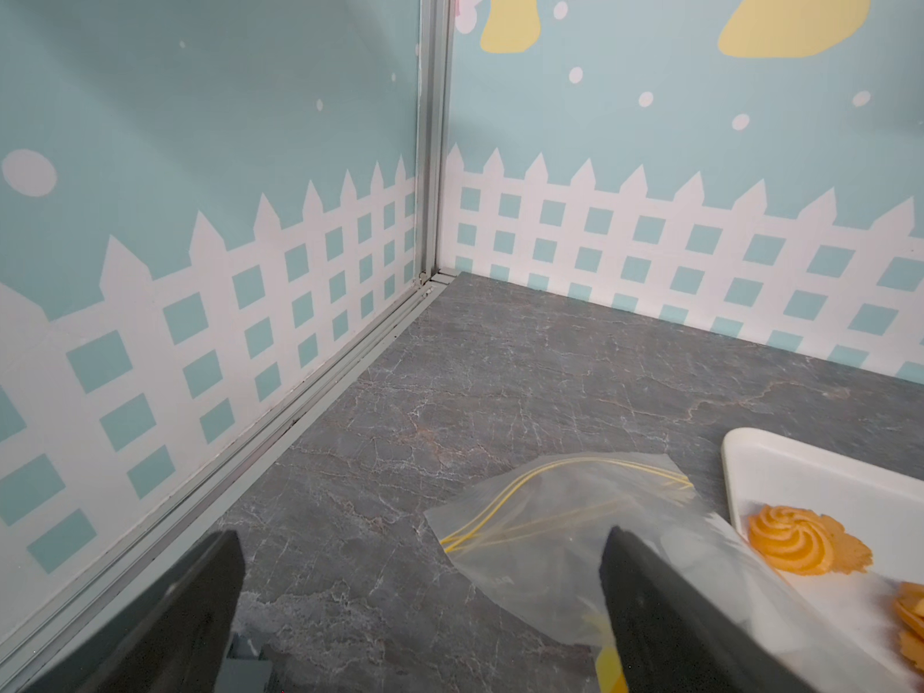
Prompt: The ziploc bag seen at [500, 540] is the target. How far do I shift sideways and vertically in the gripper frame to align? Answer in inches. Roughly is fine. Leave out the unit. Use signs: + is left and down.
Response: (-2, 5)

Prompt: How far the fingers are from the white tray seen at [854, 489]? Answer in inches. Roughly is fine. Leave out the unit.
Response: 15

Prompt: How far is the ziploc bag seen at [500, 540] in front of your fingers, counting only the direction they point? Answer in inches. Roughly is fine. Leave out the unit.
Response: 4

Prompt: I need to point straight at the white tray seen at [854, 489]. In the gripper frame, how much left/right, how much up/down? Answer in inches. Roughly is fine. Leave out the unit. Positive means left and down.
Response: (-13, 5)

